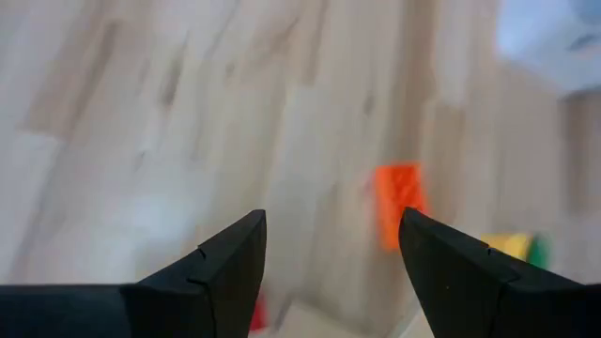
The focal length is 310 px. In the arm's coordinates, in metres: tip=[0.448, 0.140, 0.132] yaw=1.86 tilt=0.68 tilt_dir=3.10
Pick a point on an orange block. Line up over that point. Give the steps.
Orange block: pixel (397, 177)
Where the gripper would land: (276, 243)
Offset right in the picture ~ 0.091 m
Offset up in the picture ~ 0.050 m
Picture right, in the arm's axes = (cos(yaw), sin(yaw)) = (cos(1.86), sin(1.86)) = (-0.285, 0.958)
Picture up, in the arm's axes = (-sin(yaw), cos(yaw)) = (-0.958, -0.285)
Move = offset right * picture right + offset up * picture up = 0.091 * (-0.285, 0.958) + 0.050 * (-0.958, -0.285) = (-0.074, 0.073) m
New position = tip + move = (0.448, 0.140) + (-0.074, 0.073) = (0.374, 0.213) m
Distance to move = sqrt((-0.074)**2 + 0.073**2) = 0.104 m
Already lined up (within 0.02 m)? 0.104 >= 0.02, so no
